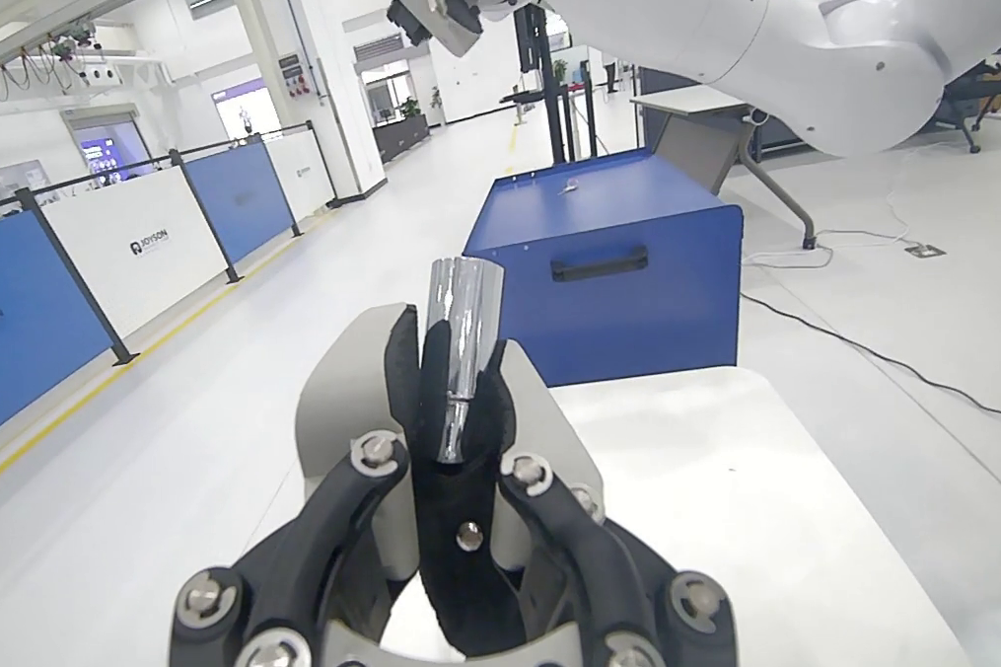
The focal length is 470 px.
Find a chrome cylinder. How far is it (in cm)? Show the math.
Position in the image: (465, 337)
Edges: (450, 461), (468, 257)
Size in pixels = sqrt((468 - 450)^2 + (461 - 257)^2) = 205 px
Physical size ≈ 5.2 cm
Depth = focal length * physical size / size in pixels = 470 * 5.2 / 205 = 11.9 cm
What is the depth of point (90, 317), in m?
2.957
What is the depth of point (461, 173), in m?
5.812
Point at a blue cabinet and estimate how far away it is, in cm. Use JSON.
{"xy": [611, 259], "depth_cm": 69.3}
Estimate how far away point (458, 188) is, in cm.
533.7
